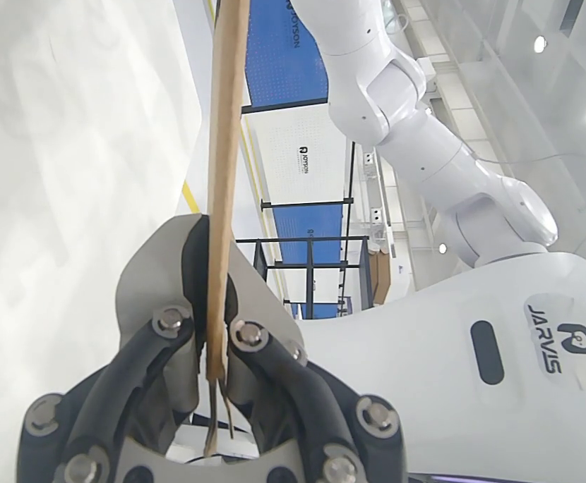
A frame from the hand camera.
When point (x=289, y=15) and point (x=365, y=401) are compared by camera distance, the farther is point (x=289, y=15).
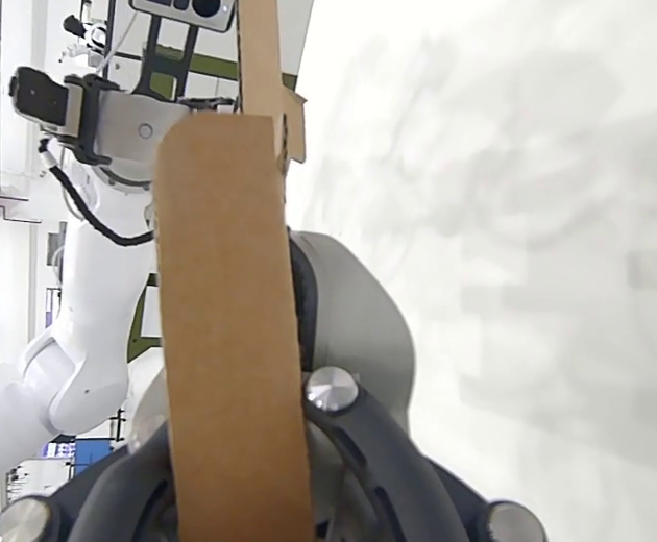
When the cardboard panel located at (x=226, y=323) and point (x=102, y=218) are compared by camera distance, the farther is point (x=102, y=218).
